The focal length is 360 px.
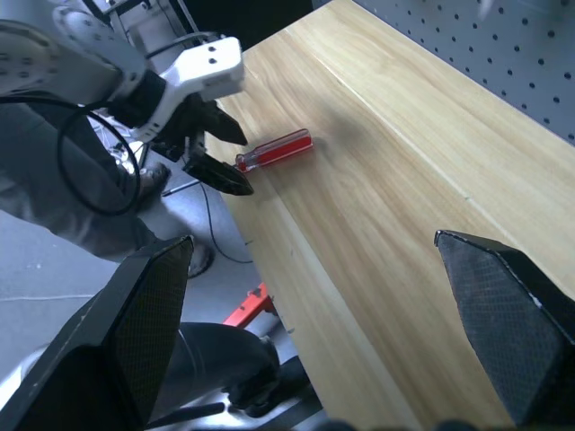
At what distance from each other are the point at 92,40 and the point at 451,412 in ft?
1.176

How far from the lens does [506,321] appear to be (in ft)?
0.234

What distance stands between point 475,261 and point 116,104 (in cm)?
29.6

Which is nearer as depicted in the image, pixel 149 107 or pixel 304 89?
pixel 149 107

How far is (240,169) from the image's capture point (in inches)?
15.54

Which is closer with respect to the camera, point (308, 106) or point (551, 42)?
point (551, 42)

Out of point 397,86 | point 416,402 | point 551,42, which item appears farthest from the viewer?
point 397,86

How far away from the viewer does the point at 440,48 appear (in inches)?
15.39

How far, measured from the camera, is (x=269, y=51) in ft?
1.603

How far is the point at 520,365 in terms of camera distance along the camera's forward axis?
0.068 metres

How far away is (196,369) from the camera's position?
0.376m

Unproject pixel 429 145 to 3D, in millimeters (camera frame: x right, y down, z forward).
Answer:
(137, -64, 327)

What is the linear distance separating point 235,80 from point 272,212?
0.124 m

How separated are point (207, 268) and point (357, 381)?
2.929ft

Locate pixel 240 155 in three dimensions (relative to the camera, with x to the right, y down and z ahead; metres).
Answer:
(-0.046, -0.064, 0.389)

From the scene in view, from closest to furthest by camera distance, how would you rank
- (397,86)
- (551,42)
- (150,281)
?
(150,281)
(551,42)
(397,86)

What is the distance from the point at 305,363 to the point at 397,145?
0.215 meters

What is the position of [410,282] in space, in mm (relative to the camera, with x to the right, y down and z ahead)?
(98, 52, 268)

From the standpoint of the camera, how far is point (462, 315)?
91 mm

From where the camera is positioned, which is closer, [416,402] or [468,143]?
[416,402]

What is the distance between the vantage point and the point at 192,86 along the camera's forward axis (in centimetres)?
29.9

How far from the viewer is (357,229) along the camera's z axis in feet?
1.002

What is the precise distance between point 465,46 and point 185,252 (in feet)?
1.256
